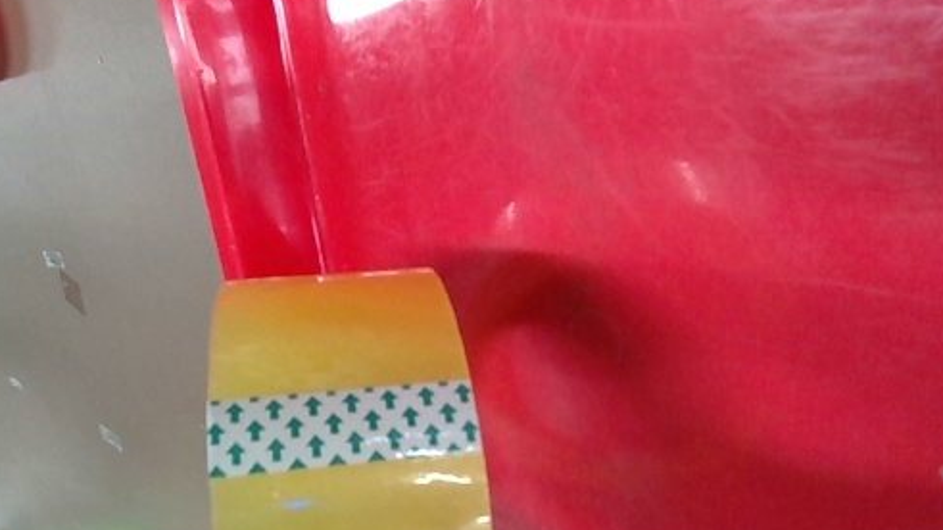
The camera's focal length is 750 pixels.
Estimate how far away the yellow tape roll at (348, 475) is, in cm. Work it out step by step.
Actual span: about 4.5 cm
Edges: (215, 523), (486, 502)
Apparent span = sqrt((486 - 215)^2 + (523 - 502)^2) = 272 px
Depth = focal length * actual span / apparent span = 750 * 4.5 / 272 = 12.4 cm
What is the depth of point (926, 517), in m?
0.15
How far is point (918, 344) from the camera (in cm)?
14.2
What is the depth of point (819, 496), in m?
0.17
